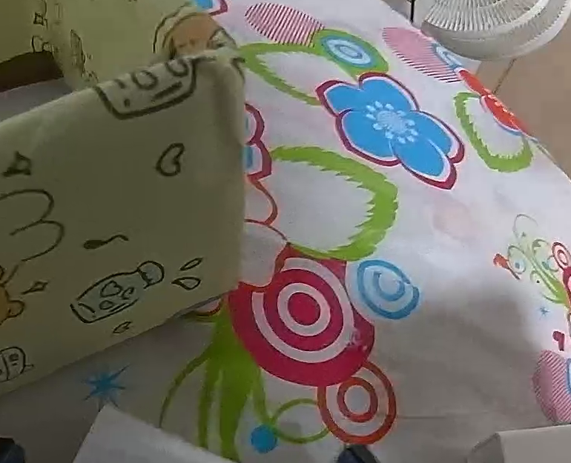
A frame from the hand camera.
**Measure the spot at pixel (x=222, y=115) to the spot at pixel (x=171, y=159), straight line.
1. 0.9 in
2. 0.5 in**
2. 0.5 in

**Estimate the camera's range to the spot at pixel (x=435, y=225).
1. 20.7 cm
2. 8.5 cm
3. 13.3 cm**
1. 20.7 cm

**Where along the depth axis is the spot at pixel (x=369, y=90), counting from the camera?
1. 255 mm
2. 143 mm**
1. 255 mm

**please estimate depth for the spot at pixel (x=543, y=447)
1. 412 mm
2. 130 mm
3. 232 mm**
2. 130 mm

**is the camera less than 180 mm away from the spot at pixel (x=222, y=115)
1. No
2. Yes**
2. Yes

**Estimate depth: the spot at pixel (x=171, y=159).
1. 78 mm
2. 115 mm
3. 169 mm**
1. 78 mm

